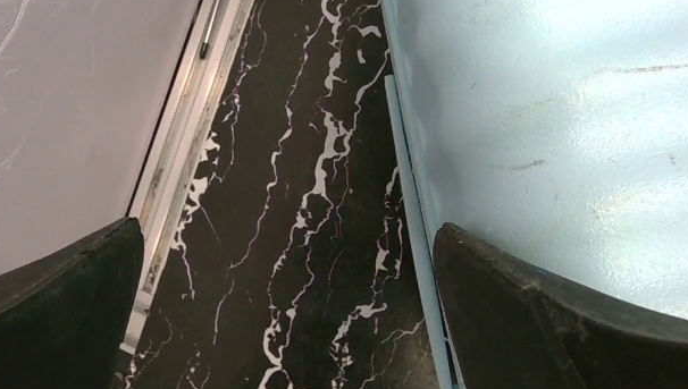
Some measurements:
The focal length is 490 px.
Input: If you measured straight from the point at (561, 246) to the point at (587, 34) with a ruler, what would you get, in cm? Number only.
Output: 5.5
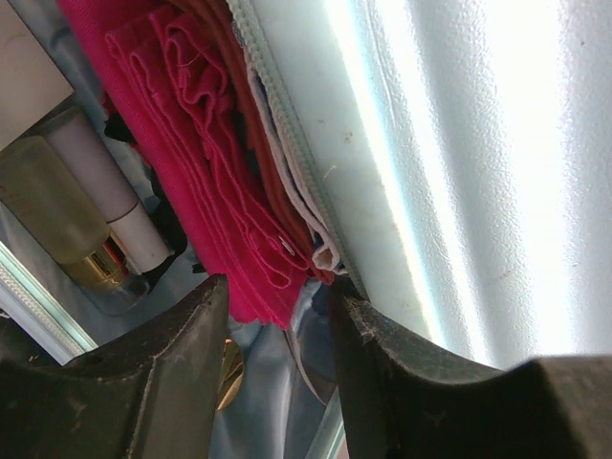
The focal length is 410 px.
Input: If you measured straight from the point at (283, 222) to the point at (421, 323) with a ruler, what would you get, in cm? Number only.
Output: 15.0
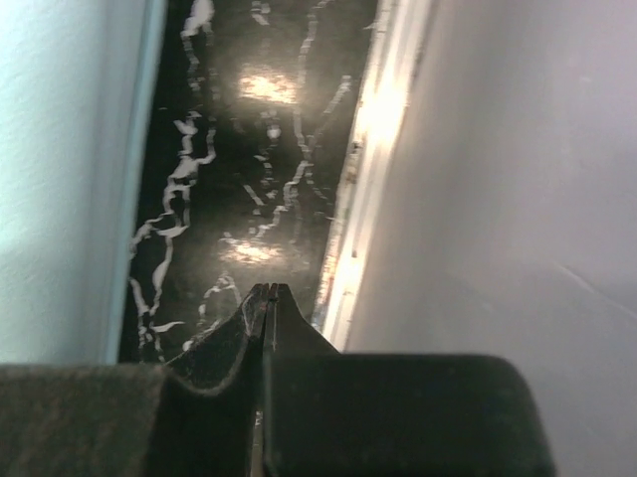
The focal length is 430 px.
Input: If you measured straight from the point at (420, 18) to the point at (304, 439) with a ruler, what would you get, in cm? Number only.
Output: 34.1
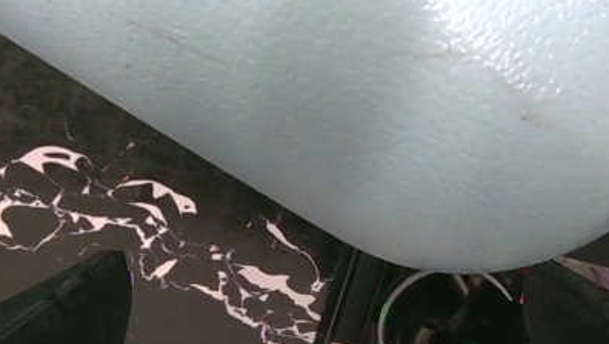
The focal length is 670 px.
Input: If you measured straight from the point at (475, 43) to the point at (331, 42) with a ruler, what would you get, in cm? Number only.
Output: 1.6
